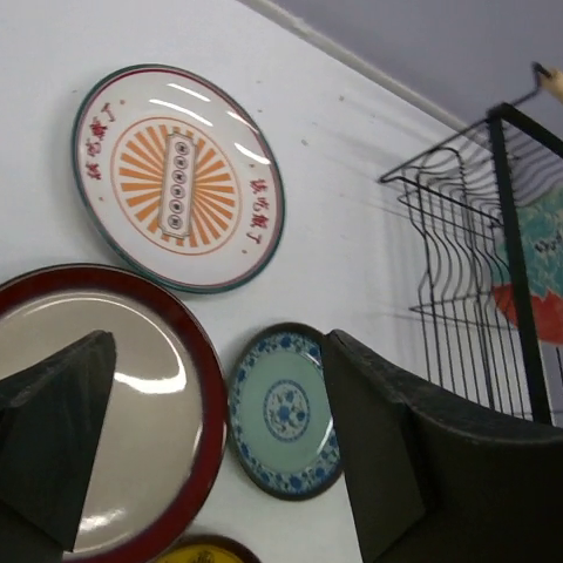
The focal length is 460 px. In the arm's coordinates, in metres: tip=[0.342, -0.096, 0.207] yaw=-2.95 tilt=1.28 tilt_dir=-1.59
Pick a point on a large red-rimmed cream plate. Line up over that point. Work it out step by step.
Large red-rimmed cream plate: at (157, 462)
Going straight down, the gripper lands at: (62, 390)
Gap right in the image ≈ 0.070 m
Gap up in the image ≈ -0.046 m
Image right, in the arm's axes = (cos(yaw), sin(yaw)) = (cos(-2.95), sin(-2.95)) = (-0.982, -0.190)
Image up, in the arm's axes = (-sin(yaw), cos(yaw)) = (0.190, -0.982)
Move = gap right × image right + gap up × image up = 0.070 × (-0.982, -0.190) + (-0.046) × (0.190, -0.982) = (-0.077, 0.032) m
Target = tip + move = (0.342, -0.096) + (-0.077, 0.032) = (0.265, -0.064) m
Length of the move = √((-0.077)² + 0.032²) = 0.083 m
Lined up already (within 0.02 m)? 0.083 ≥ 0.02, so no
